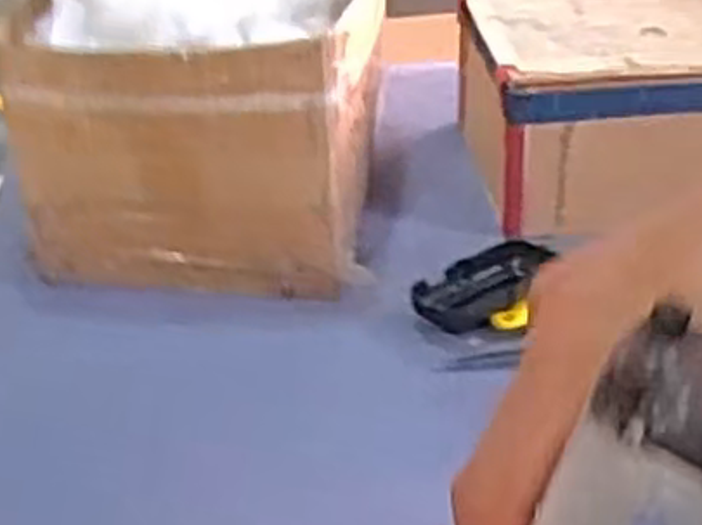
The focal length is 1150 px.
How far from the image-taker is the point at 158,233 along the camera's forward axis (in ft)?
2.657

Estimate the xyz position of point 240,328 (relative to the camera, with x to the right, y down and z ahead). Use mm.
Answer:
(-78, 46, 809)

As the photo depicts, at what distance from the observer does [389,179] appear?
0.981m

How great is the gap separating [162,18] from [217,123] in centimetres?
9.0

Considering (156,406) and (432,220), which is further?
(432,220)

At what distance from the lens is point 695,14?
3.126ft

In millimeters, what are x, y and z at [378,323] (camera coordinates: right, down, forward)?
(18, 41, 804)

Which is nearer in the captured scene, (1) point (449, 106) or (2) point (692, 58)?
(2) point (692, 58)

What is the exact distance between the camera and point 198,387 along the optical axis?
756 millimetres

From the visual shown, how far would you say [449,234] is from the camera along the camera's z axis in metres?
0.908

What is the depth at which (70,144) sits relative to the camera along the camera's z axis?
780 mm

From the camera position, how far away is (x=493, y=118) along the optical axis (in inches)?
38.03

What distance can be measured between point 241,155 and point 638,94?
0.291 metres

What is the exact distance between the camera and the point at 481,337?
30.19 inches

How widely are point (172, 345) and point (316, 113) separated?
0.623 ft

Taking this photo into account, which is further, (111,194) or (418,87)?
(418,87)

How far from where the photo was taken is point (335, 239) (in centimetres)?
80.7

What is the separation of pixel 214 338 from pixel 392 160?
286mm

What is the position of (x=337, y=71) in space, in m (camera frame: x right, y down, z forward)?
(-0.009, -0.124, 0.744)

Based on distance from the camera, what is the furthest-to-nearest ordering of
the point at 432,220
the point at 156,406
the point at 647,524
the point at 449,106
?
1. the point at 449,106
2. the point at 432,220
3. the point at 156,406
4. the point at 647,524

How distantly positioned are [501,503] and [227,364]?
50.5 cm

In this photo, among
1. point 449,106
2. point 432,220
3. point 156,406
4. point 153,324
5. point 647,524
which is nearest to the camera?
point 647,524

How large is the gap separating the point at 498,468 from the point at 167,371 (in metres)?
0.506
